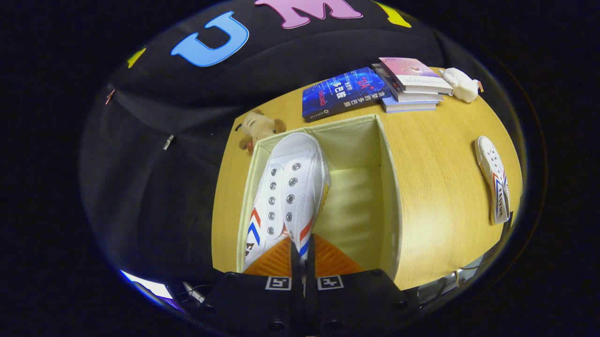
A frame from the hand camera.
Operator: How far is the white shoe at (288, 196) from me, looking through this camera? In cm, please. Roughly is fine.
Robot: Estimated at 15cm.
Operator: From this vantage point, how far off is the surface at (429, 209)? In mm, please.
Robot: Roughly 217mm from the viewpoint.
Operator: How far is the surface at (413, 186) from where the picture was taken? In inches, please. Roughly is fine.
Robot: It's roughly 10in from the lens.
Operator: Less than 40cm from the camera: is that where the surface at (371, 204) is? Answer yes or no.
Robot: Yes.
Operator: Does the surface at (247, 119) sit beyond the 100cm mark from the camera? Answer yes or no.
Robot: No.
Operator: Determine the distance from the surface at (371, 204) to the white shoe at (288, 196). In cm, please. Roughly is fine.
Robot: Roughly 20cm in a straight line.
